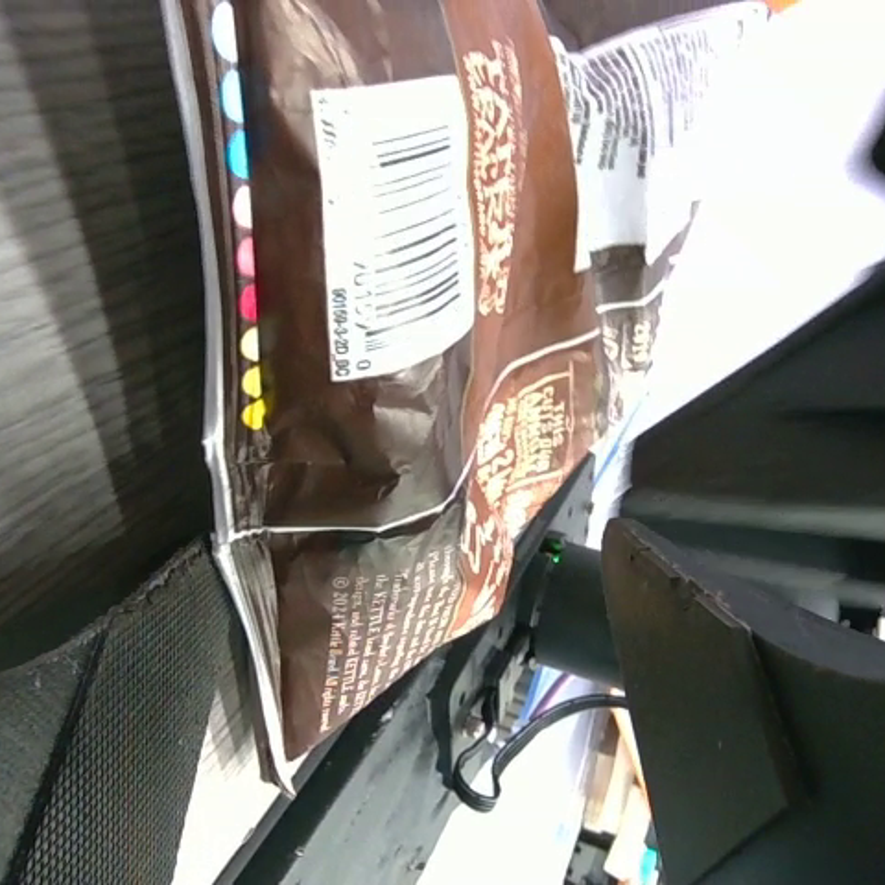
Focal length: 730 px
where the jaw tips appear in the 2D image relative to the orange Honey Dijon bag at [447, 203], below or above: below
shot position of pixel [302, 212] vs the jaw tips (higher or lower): higher
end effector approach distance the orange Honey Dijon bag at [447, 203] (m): 0.02
